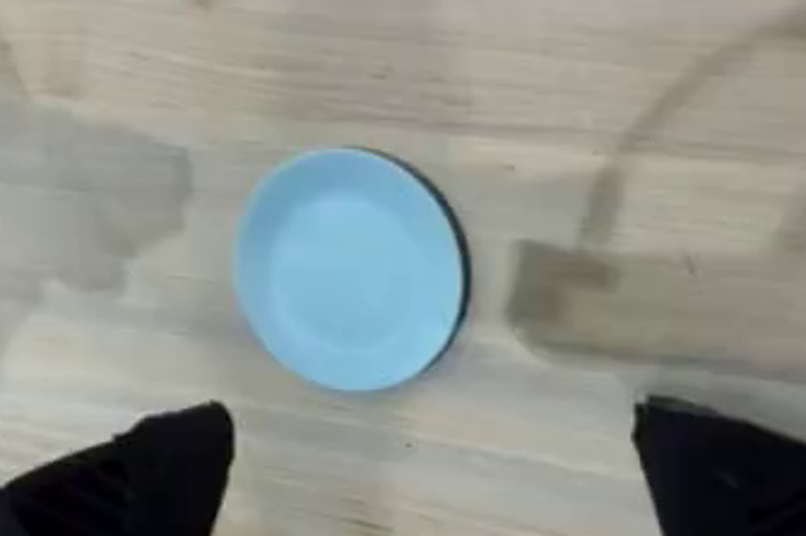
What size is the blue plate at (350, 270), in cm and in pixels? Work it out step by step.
Real size ≈ 11.3 cm
Edges: (352, 150), (352, 390)
Size in the image = 390 − 150 = 240 px
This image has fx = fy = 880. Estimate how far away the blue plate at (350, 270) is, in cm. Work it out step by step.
Depth = focal length × real size ÷ size in the image = 880 × 11.3 ÷ 240 = 41.4 cm
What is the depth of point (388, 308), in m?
0.410
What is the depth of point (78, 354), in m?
0.479
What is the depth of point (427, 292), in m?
0.401
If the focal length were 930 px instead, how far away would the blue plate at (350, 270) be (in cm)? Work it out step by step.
Depth = focal length × real size ÷ size in the image = 930 × 11.3 ÷ 240 = 43.8 cm
